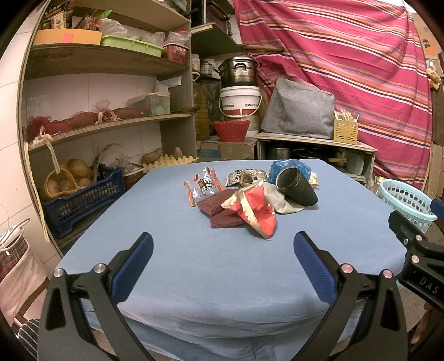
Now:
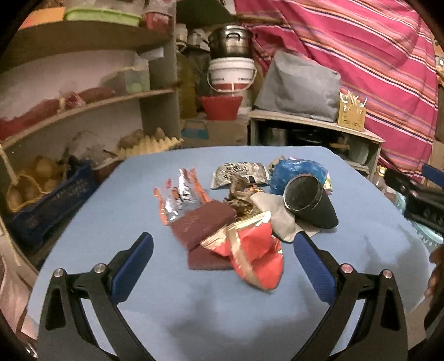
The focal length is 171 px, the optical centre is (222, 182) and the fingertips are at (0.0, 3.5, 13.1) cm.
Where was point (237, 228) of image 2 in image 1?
[243, 190]
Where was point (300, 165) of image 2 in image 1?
[287, 162]
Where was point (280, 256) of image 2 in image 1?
[273, 215]
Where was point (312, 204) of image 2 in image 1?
[294, 183]
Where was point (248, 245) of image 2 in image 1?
[250, 199]
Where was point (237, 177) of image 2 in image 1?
[244, 173]
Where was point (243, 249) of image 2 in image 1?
[248, 201]
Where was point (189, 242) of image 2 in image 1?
[212, 208]
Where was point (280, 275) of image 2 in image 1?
[274, 227]
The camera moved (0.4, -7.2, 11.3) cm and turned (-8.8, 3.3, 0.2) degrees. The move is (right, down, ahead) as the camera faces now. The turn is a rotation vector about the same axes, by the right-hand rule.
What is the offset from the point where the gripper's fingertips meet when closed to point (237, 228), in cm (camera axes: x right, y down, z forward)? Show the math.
Same point in image 1: (243, 190)
Lens distortion: small
With the camera's turn undone = (243, 190) rotated by (8.8, -3.3, -0.2) degrees = (233, 164)
Parallax in y = 164 - 228 = -64 px
Pixels from centre = 164 - 182 = -18 px
Depth = (focal length · move down - pixels from centre · move ahead) / parallax = (171 · (-7.2) - (-18) · 11.3) / (-64) = (-1231.2 - (-203.4)) / (-64) = -1027.8 / (-64) = 16.1 cm
Right of the camera ≈ 1.4 cm
Down from the camera ≈ 4.5 cm
From the fingertips = (right, down, depth) - fingertips = (1.4, 4.5, 16.1) - (0.0, 3.5, 13.1) = (1.4, 1.0, 3.0) cm
If I closed now, would that point be between the fingertips? no
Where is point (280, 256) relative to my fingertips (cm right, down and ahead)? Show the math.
Same point in image 1: (273, 215)
Lens distortion: too large to triangulate
Depth by eye ≈ 17.7 cm
Right of the camera ≈ 6.8 cm
Down from the camera ≈ 8.6 cm
From the fingertips = (right, down, depth) - fingertips = (6.8, 8.6, 17.7) - (0.0, 3.5, 13.1) = (6.8, 5.1, 4.6) cm
If I closed now, would that point be between the fingertips? no
